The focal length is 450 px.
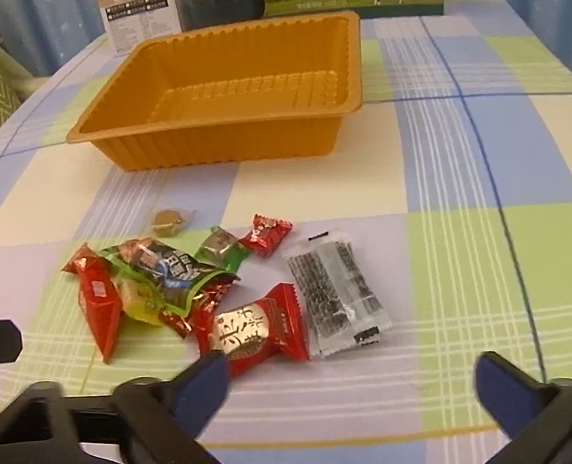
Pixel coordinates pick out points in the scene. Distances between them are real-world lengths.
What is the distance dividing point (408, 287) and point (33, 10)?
1.541 m

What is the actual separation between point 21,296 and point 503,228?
40.4 cm

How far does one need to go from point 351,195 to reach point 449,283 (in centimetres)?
11.5

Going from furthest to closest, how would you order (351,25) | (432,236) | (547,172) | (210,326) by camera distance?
(351,25) → (547,172) → (432,236) → (210,326)

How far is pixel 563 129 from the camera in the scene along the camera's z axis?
1.265 feet

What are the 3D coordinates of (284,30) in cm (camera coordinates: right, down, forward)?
(-0.7, -23.3, 49.5)

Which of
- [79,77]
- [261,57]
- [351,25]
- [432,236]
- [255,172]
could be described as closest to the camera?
[432,236]

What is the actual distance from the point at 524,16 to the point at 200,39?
62.7 cm

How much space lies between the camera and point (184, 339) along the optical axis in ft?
0.960

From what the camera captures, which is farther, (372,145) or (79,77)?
(79,77)

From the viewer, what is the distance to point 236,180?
1.339 ft

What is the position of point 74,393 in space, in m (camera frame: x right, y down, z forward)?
(-0.150, 0.108, 0.279)

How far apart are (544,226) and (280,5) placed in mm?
534

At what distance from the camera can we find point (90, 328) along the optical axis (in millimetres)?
296

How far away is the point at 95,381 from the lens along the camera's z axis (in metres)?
0.284

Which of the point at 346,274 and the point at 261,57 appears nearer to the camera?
the point at 346,274

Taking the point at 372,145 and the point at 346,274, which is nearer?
the point at 346,274

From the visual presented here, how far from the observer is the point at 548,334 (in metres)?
0.246

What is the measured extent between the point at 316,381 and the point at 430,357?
0.069m

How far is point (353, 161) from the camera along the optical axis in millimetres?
399

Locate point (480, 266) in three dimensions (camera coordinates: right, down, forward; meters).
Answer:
(0.133, 0.023, 0.294)

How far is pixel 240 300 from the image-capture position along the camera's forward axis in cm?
31.3

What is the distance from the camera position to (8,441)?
0.224ft
